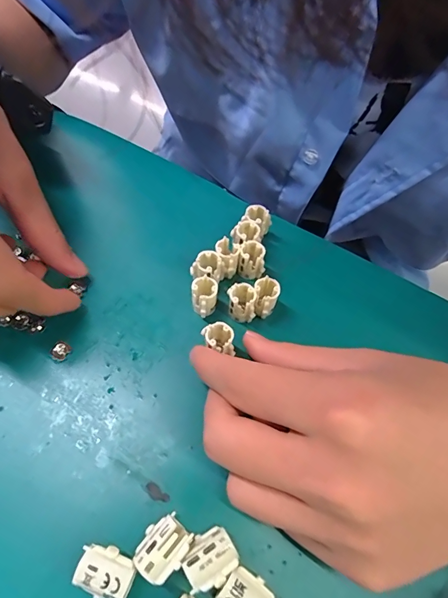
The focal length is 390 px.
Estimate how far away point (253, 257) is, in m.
0.227
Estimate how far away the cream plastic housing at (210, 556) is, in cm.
16.0
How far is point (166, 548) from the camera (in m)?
0.155
